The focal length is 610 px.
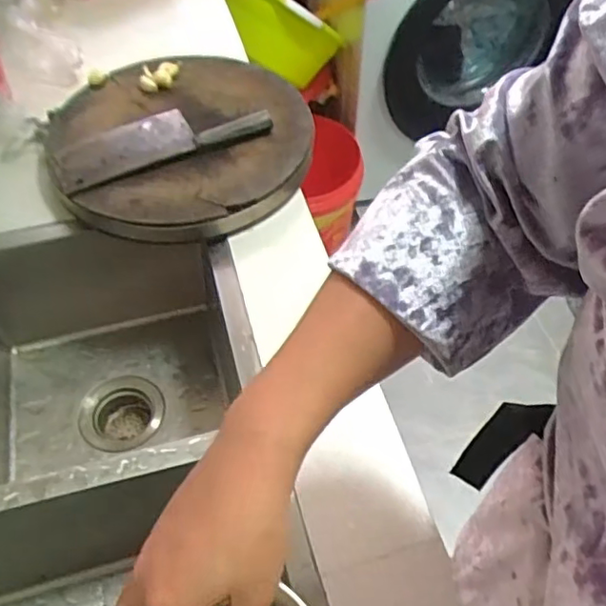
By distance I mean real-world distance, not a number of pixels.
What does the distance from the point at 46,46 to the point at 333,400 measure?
0.791m

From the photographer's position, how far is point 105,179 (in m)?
0.726

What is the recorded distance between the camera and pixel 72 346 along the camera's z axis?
2.787ft

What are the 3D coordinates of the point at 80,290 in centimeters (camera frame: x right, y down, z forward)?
(-29.8, -1.7, 81.5)

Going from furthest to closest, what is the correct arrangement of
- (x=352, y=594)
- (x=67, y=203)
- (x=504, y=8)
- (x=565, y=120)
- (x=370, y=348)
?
(x=504, y=8) > (x=67, y=203) > (x=352, y=594) > (x=370, y=348) > (x=565, y=120)

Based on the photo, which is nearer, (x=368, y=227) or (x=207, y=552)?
(x=207, y=552)

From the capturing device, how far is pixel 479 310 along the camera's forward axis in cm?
34.6

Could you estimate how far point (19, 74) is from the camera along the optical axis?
860mm

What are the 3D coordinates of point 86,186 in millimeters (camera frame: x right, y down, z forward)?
(-254, -137, 713)

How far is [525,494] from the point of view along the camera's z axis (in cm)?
39.9

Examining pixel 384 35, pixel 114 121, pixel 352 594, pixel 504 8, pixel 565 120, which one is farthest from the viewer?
pixel 504 8

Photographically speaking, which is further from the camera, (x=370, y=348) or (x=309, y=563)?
(x=309, y=563)

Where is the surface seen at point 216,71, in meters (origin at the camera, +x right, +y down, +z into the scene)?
(-0.122, -0.327, 0.860)

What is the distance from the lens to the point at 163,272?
0.828 metres

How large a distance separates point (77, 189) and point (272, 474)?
1.741 feet

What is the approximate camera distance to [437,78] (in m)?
1.575

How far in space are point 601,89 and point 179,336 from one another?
0.682 meters

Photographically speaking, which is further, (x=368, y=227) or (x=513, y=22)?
(x=513, y=22)

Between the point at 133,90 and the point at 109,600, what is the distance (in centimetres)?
64.1

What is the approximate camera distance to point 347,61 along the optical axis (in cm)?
150.6

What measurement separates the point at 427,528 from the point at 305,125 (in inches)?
20.69

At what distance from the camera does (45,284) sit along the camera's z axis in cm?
79.2

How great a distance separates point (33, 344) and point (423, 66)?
113.0 cm
